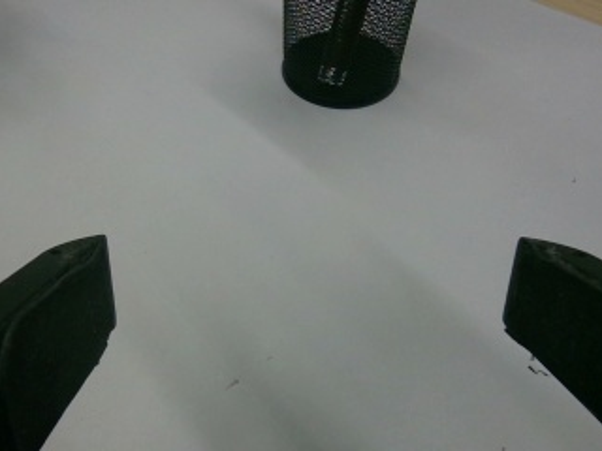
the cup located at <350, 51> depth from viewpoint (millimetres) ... 241
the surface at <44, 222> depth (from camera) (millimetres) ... 215
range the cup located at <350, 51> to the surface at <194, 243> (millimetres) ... 143
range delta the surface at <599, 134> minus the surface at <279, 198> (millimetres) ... 35
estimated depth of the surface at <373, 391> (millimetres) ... 174
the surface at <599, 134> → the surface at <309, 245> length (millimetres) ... 199
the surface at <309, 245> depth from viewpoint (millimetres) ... 213
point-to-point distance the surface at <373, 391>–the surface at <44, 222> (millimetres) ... 190
